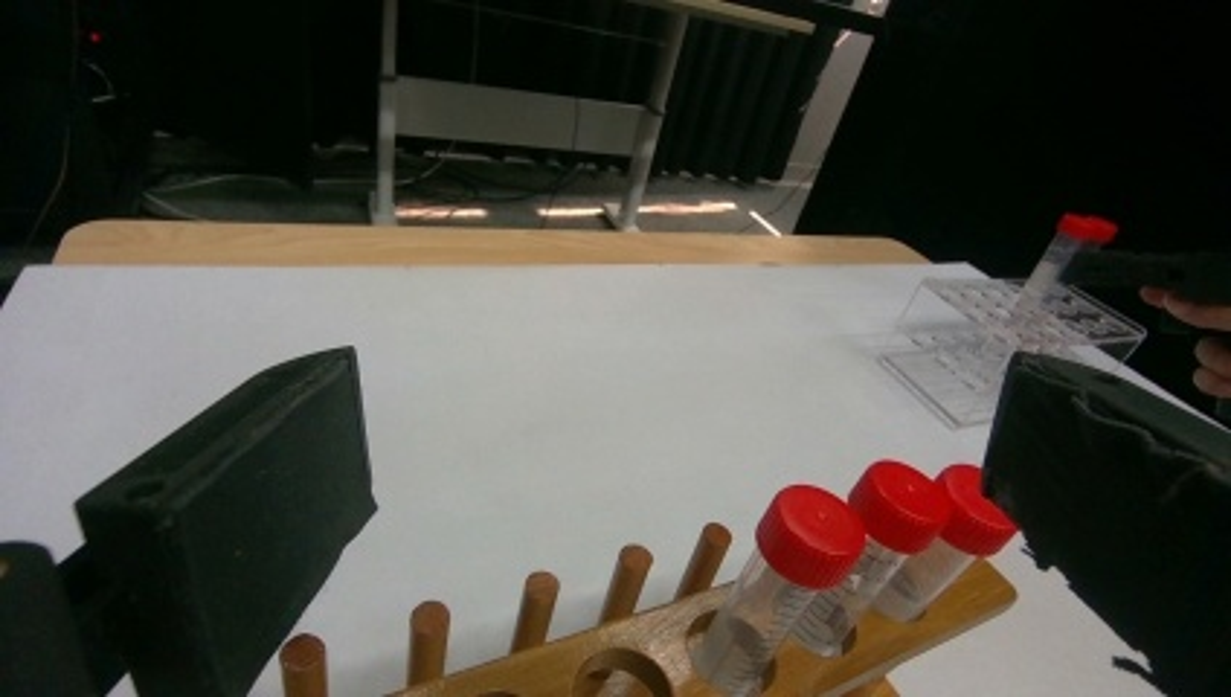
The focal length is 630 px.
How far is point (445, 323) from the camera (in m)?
0.385
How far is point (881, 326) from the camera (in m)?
0.521
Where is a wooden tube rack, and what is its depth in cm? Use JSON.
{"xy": [640, 646], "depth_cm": 15.2}
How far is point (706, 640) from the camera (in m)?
0.155
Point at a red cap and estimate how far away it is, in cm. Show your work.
Position in the image: (808, 530)
Edges: (764, 514), (855, 559)
Size in pixels = √((855 − 764)² + (559 − 514)²) = 102 px
Actual size ≈ 2.0 cm
Distance from the camera = focal length × actual size ÷ size in pixels = 630 × 2.0 ÷ 102 = 12.4 cm
